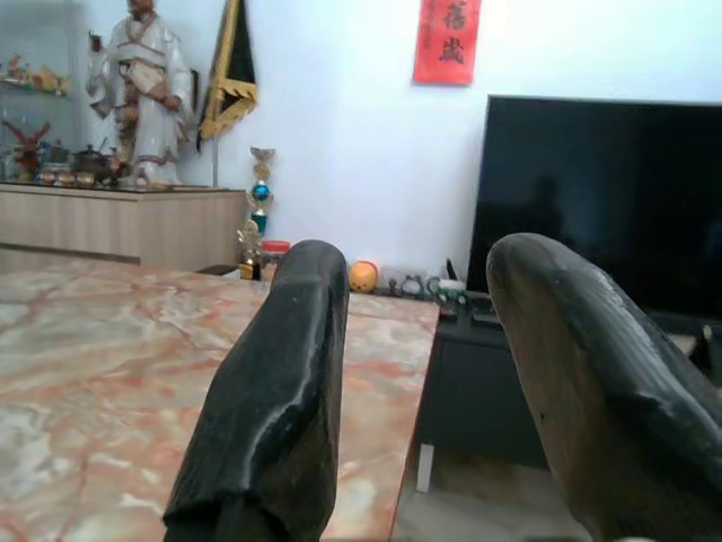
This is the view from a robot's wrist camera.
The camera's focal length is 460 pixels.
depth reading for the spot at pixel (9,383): 0.473 m
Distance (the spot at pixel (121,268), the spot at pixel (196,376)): 0.625 m
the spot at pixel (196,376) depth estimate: 0.520 m
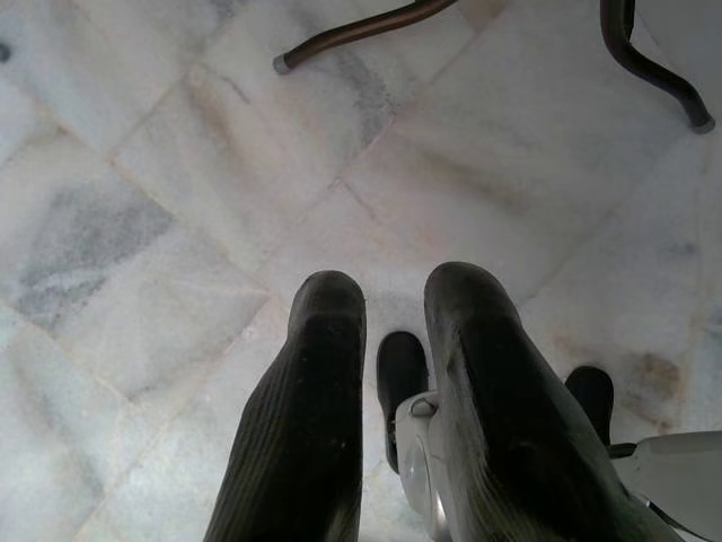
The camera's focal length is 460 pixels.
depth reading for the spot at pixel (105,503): 0.642 m
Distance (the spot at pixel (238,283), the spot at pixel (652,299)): 0.586 m
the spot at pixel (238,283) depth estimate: 0.656 m
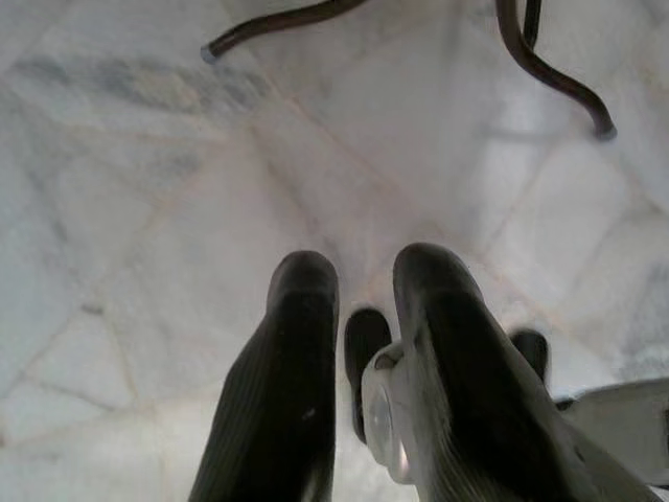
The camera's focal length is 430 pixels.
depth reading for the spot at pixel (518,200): 0.649 m
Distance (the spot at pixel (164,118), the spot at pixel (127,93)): 0.071 m
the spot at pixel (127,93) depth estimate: 0.645 m
